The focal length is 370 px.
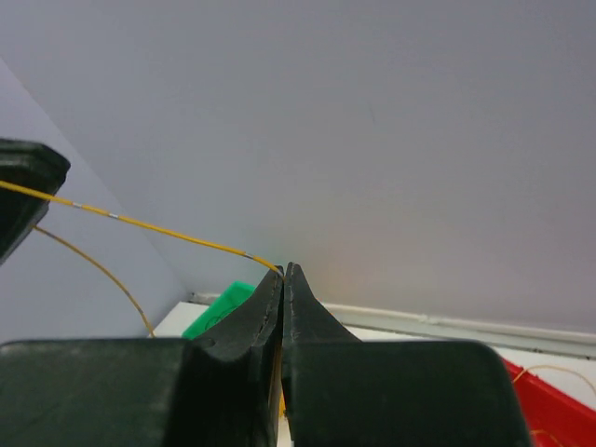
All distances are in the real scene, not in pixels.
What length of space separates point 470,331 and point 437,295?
6.8cm

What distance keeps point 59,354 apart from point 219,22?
0.472 m

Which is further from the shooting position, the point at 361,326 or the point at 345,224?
the point at 361,326

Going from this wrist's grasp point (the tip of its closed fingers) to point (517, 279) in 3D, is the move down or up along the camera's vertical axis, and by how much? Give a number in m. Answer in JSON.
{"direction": "down", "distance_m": 0.047}

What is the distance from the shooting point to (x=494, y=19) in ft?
0.991

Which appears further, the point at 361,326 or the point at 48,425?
the point at 361,326

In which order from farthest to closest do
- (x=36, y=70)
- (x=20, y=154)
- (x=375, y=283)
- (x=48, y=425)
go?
(x=36, y=70) → (x=375, y=283) → (x=20, y=154) → (x=48, y=425)

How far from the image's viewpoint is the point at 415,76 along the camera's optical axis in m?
0.361

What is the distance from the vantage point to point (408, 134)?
1.318ft

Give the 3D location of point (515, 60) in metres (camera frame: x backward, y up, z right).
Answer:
(-0.312, 0.143, 0.185)

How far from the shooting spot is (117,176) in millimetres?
766

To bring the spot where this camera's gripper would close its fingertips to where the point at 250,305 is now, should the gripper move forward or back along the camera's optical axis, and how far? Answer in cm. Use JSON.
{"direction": "back", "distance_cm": 5.0}

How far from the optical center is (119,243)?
83.7 cm

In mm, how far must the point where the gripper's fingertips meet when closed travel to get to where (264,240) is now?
512

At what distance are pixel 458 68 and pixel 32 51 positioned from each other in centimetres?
70.1

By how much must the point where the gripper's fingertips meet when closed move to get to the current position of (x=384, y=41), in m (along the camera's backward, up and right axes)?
(-0.205, 0.198, 0.087)

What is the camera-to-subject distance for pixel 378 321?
609 millimetres

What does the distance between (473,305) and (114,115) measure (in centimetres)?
65.6

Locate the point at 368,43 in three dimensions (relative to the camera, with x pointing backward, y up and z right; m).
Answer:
(-0.362, 0.181, 0.068)

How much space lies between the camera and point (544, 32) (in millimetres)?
292

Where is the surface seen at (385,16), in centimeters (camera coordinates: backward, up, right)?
(-34.1, 19.6, 8.0)

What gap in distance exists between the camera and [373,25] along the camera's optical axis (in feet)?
1.150

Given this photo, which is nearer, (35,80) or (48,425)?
(48,425)

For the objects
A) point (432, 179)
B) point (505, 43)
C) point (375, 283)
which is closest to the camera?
point (505, 43)

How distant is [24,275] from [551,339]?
2.884 feet

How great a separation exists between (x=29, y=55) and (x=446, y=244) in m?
0.764

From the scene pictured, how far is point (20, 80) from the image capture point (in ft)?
2.334
